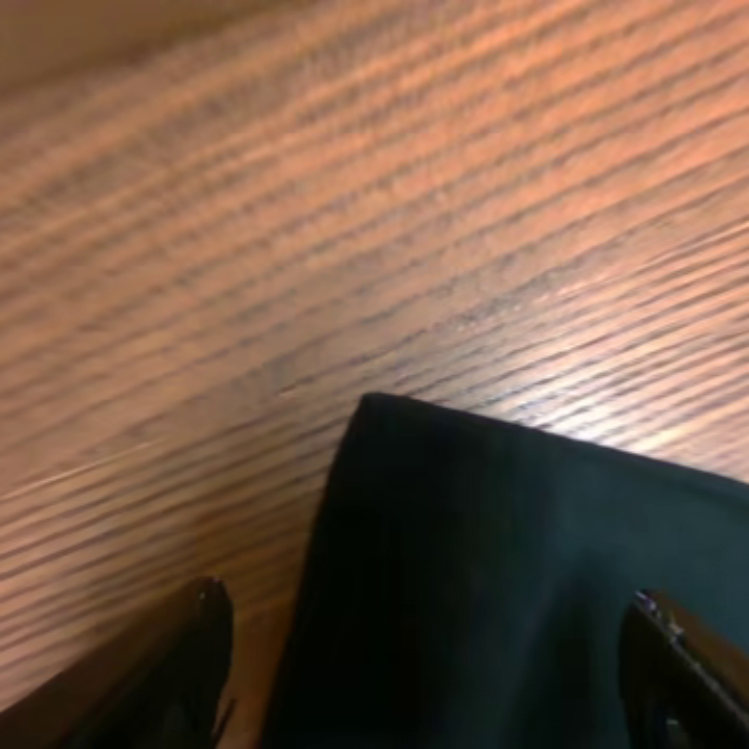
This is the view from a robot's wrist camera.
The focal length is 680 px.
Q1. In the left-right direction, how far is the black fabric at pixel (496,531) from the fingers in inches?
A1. 0.5 inches right

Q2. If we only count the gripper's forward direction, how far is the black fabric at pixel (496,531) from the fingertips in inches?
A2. 1.1 inches

